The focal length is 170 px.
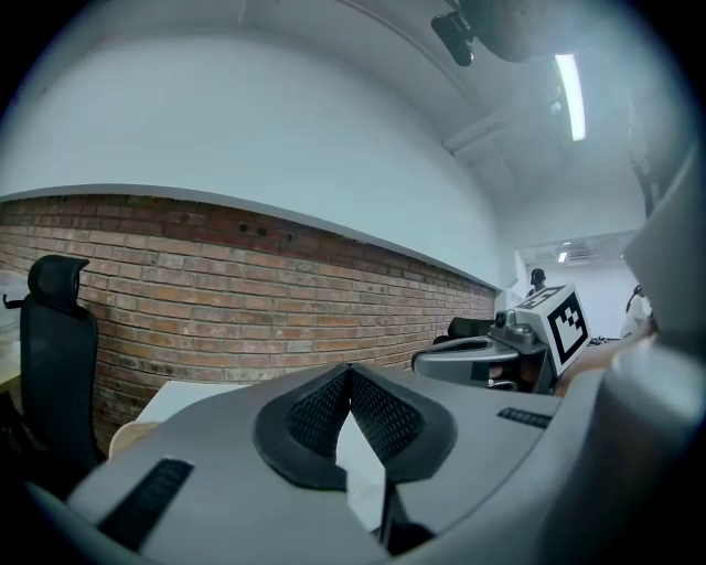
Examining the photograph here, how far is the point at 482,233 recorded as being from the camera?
1626mm

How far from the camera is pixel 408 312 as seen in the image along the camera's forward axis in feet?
3.39

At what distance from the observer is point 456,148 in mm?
1361

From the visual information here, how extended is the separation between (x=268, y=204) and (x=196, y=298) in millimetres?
434

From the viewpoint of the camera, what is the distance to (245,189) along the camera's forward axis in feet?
1.52

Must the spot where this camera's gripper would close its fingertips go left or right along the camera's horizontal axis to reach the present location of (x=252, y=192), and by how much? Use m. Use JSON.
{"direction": "left", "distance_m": 0.343}

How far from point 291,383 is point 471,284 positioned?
207.7 centimetres

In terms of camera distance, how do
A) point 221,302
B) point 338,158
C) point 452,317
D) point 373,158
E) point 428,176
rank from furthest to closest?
1. point 452,317
2. point 428,176
3. point 373,158
4. point 338,158
5. point 221,302

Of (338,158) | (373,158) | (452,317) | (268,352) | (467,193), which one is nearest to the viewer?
(268,352)

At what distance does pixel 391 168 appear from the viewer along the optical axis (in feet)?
2.76

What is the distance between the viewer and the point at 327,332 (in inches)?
29.24

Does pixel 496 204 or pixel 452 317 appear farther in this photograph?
pixel 496 204

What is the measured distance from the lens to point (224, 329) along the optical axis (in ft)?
1.73

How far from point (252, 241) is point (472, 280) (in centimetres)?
200.7

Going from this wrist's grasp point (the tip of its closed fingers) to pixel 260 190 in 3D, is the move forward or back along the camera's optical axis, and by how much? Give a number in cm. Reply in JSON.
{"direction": "forward", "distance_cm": 38.2}

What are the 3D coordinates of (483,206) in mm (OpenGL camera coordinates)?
(1827, 1046, -1809)

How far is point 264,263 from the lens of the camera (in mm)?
622

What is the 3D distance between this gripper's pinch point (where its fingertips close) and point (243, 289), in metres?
0.63

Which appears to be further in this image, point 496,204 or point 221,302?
point 496,204

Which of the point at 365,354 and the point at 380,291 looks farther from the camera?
the point at 380,291

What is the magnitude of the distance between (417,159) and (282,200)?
1.07 metres

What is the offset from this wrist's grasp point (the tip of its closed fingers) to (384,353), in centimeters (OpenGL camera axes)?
(18.8, -35.8, -80.3)

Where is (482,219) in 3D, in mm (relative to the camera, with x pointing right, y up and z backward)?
(1656, 804, -1692)

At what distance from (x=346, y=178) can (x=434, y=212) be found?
2.295 feet

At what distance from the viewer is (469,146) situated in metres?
1.28

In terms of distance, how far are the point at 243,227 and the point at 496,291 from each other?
3.21 m

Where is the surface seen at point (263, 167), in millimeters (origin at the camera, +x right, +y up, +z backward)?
(-319, 423, -493)
